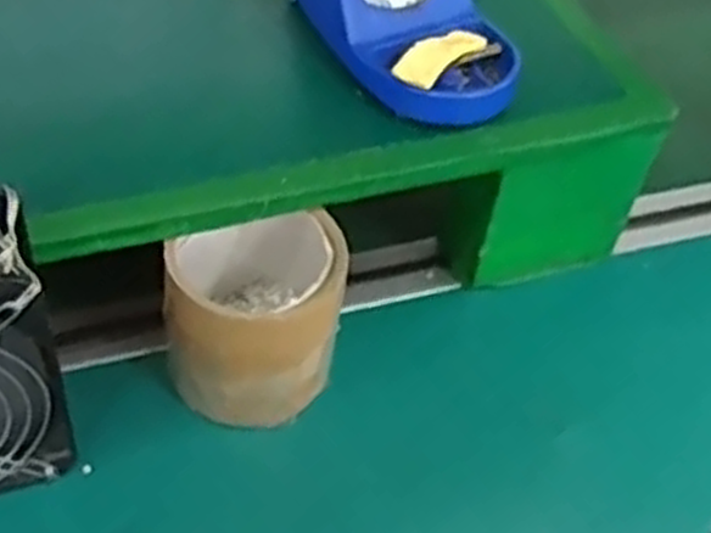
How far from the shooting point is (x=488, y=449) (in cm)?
49.4

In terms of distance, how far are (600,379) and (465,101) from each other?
16.4cm

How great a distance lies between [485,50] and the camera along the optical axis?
19.75 inches

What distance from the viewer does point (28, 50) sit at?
1.685 feet

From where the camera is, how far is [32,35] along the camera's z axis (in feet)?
1.70

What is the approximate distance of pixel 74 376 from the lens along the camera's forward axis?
0.48 metres

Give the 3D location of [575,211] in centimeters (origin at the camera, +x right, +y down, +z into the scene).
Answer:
(11.9, -3.0, 54.7)

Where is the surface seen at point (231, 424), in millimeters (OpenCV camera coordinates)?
(-62, 80, 482)

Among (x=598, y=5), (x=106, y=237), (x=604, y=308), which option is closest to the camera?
(x=106, y=237)

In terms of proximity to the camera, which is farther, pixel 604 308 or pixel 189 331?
pixel 604 308

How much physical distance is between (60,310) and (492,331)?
9.27 inches

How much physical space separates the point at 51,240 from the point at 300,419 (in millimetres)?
158

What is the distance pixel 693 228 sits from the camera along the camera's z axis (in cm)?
61.6

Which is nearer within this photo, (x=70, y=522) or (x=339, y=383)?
(x=70, y=522)

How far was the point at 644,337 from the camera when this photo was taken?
0.54 metres

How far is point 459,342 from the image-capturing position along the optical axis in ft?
1.75

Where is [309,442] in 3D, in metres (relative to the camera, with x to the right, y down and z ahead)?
(-0.023, 0.089, 0.485)

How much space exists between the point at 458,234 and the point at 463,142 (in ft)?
0.25

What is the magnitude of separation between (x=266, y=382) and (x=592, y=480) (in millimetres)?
168

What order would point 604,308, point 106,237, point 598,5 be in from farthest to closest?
point 598,5 > point 604,308 > point 106,237

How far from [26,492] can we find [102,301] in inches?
4.62

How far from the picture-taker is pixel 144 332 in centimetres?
51.2
